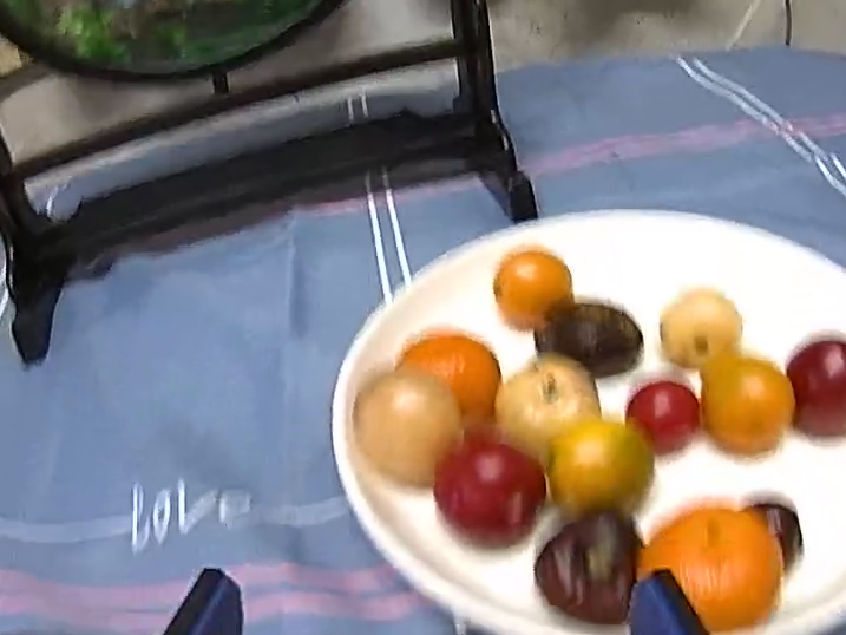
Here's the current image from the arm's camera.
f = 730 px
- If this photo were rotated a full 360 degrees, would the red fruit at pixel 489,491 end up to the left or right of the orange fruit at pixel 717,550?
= left
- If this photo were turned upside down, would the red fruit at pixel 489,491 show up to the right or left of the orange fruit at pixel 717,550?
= right
